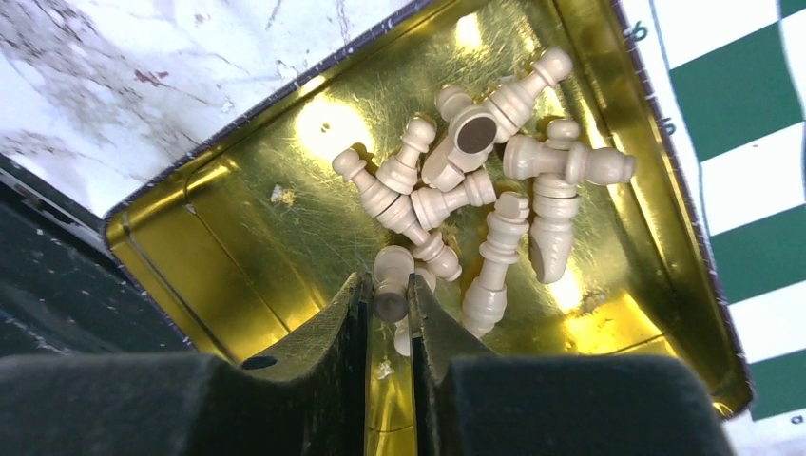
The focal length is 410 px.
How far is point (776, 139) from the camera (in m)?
0.155
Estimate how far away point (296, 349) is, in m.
0.080
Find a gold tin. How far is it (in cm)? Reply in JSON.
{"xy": [241, 237], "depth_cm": 18.9}
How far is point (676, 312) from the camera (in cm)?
18.3
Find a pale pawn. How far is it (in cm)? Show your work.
Position in the image: (395, 175)
Opposite edges: (390, 187), (427, 122)
Span in pixels = √((427 - 390)² + (187 - 122)²) = 75 px
True span ≈ 2.8 cm
Distance from the camera = focal length × true span / span in pixels = 410 × 2.8 / 75 = 15.3 cm
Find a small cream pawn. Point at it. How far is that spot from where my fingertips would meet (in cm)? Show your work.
Where the fingertips would meet: pixel (390, 282), depth ≈ 14.9 cm
Small cream pawn: pixel (434, 203), depth ≈ 16.0 cm
Ahead = object depth - fingertip depth = 16.0 - 14.9 = 1.1 cm
Right of the fingertips ≈ 1.7 cm
Down from the fingertips ≈ -2.9 cm
Distance = √(ahead² + right² + down²) = √(1.1² + 1.7² + (-2.9)²) = 3.5 cm
